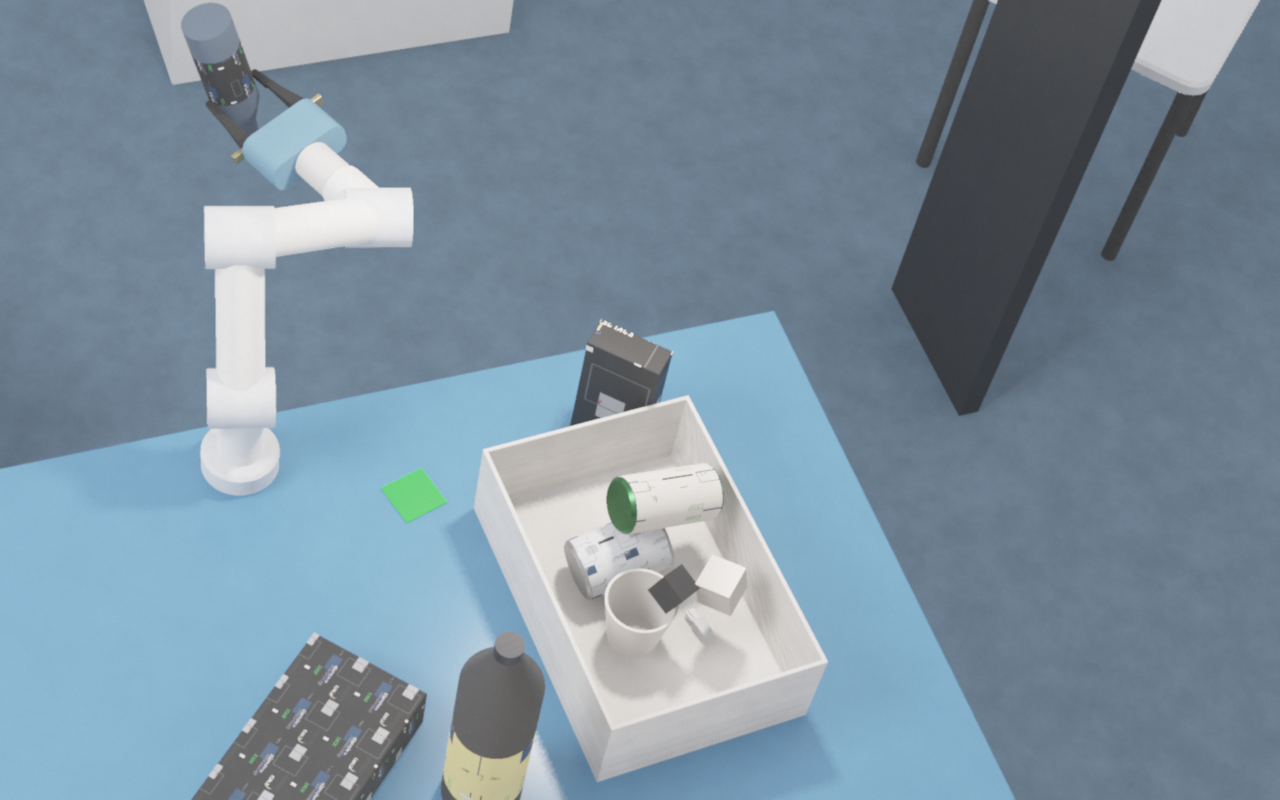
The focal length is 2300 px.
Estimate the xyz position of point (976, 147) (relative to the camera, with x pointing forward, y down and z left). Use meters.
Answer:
(3.665, -0.402, -0.536)

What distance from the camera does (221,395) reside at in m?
2.565

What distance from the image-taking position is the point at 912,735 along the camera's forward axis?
2.625m

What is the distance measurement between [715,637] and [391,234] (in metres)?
0.595

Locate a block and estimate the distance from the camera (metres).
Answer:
[721,585], 2.565 metres

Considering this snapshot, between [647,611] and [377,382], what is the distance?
4.083 feet

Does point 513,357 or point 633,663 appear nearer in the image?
point 633,663

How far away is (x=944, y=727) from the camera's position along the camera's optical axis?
2.637 meters

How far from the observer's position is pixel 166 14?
4.005 metres

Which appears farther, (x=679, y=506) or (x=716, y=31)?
(x=716, y=31)

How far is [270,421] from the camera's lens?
8.491 ft

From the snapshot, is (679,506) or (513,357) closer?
(679,506)

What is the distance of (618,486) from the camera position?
2.583 meters

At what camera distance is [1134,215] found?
13.409ft

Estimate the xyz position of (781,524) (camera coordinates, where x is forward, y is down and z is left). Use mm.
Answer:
(2772, 150, -171)

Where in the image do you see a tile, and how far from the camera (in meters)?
(414, 495), 2.717 meters

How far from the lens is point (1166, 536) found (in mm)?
3831

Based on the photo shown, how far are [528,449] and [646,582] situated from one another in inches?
8.14

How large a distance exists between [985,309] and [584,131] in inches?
34.07
